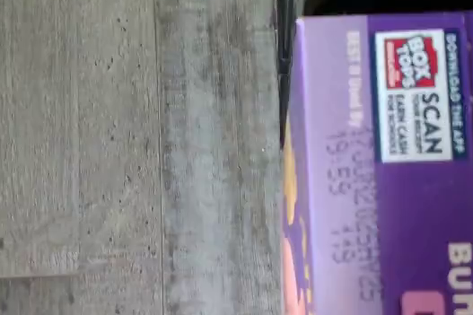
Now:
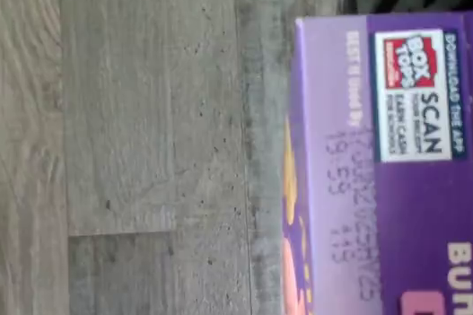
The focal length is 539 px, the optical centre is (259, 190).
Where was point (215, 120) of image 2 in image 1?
[129, 145]
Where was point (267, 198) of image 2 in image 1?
[186, 235]
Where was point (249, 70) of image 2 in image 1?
[169, 87]
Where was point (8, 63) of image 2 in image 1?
out of view
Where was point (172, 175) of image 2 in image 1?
[77, 208]
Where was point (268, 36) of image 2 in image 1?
[192, 49]
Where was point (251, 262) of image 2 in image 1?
[166, 311]
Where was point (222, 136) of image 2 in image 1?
[136, 163]
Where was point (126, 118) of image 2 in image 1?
[26, 142]
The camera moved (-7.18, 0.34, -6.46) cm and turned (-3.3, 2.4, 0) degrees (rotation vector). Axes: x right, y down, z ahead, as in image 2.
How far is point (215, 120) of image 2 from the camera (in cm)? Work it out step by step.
Match in image 1: (129, 145)
Lens distortion: small
Corrected for the turn = (129, 145) rotated by (3.3, -2.4, 0) degrees = (104, 113)
Disparity in x = 104 - 215 = -111 px
Pixels from centre = 104 - 259 = -155 px
Depth = (focal length * move right - pixels from centre * move ahead) / disparity = (539 * (-7.18) - (-155) * (-6.46)) / (-111) = (-3870.02 - 1001.3) / (-111) = -4871.32 / (-111) = 43.9 cm
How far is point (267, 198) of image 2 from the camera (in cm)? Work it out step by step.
Match in image 1: (186, 235)
Lens distortion: small
Corrected for the turn = (186, 235) rotated by (3.3, -2.4, 0) degrees = (163, 204)
Disparity in x = 163 - 267 = -104 px
Pixels from centre = 163 - 259 = -96 px
Depth = (focal length * move right - pixels from centre * move ahead) / disparity = (539 * (-7.18) - (-96) * (-6.46)) / (-104) = (-3870.02 - 620.16) / (-104) = -4490.18 / (-104) = 43.2 cm
